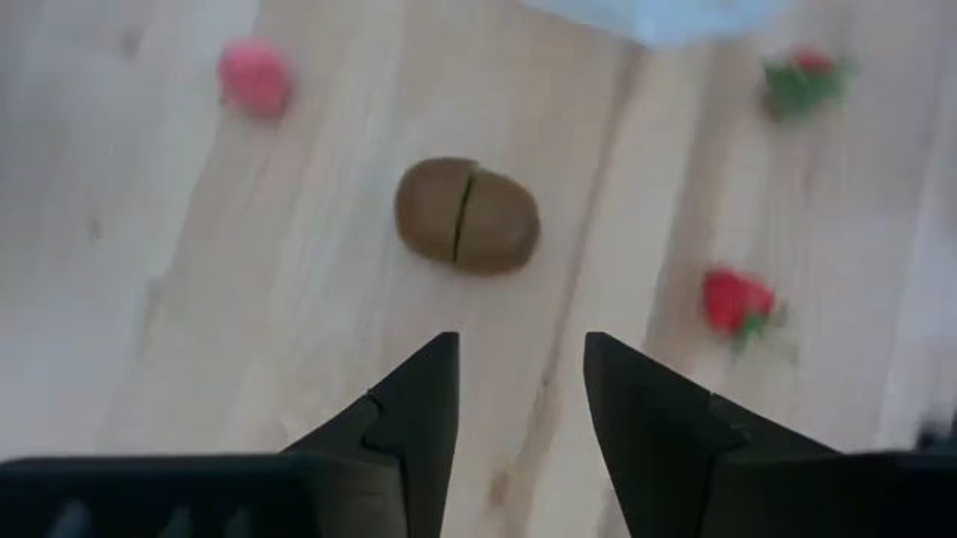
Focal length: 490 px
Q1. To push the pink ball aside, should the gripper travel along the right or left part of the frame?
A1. left

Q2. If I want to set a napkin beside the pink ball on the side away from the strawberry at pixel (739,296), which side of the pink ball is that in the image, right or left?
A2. left

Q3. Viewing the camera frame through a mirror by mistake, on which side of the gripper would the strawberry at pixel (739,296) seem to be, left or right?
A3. left

